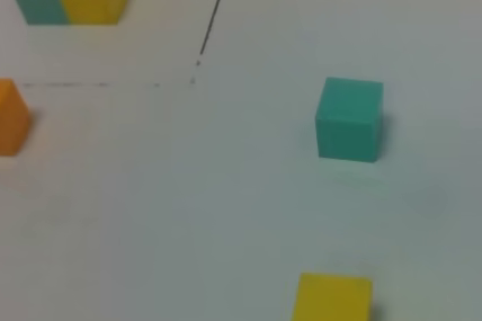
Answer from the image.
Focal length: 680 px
Question: Could you estimate how far the loose yellow cube near (330, 320) is from the camera?
Answer: 32.0 cm

Question: Measure the width of the loose teal cube near (349, 118) from the image.
Answer: 4.0 cm

Question: Estimate how far from the lens the loose teal cube near (349, 118) is.
Answer: 40.6 cm

